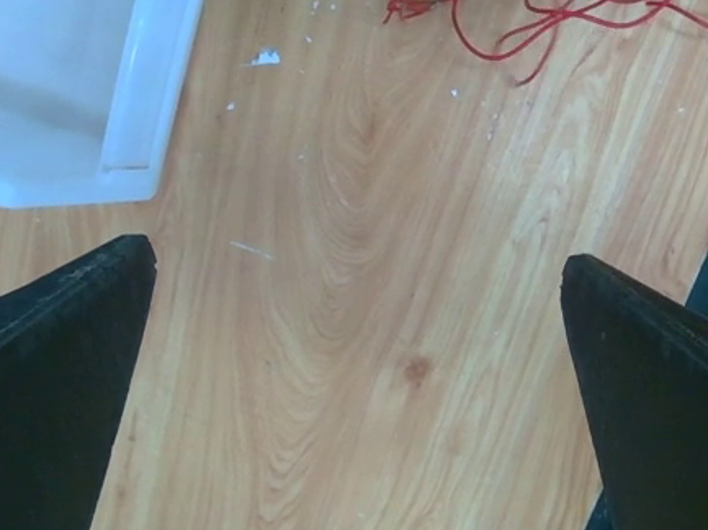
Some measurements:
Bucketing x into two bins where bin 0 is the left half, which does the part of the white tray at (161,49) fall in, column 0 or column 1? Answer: column 0
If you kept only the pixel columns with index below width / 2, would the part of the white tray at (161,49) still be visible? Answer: yes
